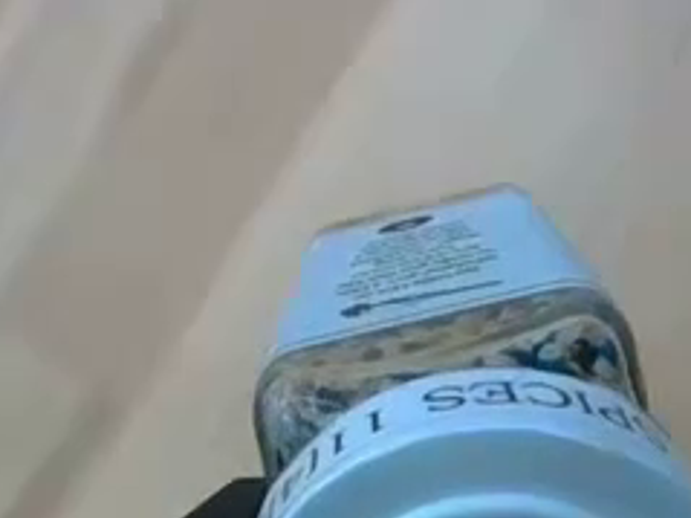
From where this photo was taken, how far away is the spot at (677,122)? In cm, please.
Its depth is about 26.9 cm.

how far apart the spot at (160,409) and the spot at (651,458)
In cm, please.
I'd say 20.7 cm.

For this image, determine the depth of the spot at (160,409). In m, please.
Somewhere near 0.265 m.

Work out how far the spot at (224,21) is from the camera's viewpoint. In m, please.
It's roughly 0.277 m from the lens.

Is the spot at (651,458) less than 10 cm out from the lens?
yes

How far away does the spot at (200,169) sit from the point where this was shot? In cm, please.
About 27.2 cm.

